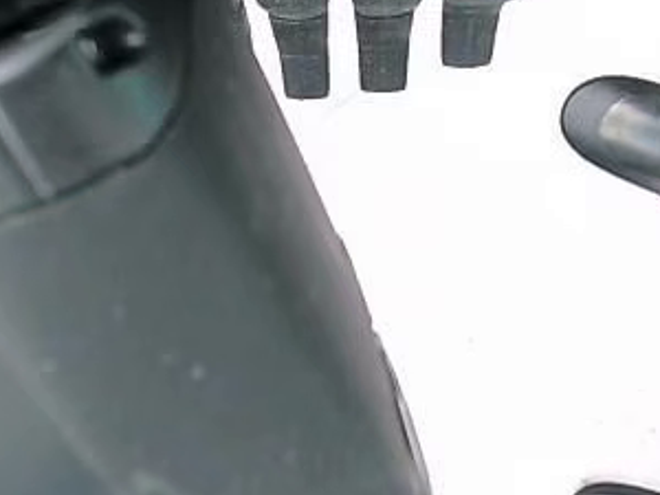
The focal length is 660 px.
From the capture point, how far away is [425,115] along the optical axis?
0.54 meters

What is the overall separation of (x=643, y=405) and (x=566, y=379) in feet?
0.18

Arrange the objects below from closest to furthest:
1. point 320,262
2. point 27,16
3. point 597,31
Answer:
point 27,16 < point 320,262 < point 597,31

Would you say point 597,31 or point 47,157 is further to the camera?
point 597,31

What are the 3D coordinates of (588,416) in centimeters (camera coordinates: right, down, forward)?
(19.8, 12.8, 53.8)

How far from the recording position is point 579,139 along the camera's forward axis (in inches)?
19.18

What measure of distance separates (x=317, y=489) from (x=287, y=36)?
0.09 m

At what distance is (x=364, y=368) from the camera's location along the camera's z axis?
0.09 m

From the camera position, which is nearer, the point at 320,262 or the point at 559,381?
the point at 320,262

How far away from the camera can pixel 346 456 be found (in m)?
0.09

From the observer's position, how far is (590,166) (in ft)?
1.65

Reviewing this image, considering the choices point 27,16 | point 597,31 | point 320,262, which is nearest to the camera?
point 27,16

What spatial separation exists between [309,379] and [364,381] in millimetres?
11

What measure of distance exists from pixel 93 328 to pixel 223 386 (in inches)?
0.61

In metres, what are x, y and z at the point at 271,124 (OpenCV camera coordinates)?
(-0.006, -0.013, 0.066)

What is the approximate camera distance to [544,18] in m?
0.49

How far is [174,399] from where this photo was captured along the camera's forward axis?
0.227 feet

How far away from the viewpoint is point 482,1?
0.439 feet

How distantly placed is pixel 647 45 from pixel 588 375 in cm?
25.2

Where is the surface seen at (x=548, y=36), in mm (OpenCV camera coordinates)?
(166, -162, 490)

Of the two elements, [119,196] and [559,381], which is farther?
[559,381]

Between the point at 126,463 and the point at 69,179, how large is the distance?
3.4 cm

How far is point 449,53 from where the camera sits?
16.3cm
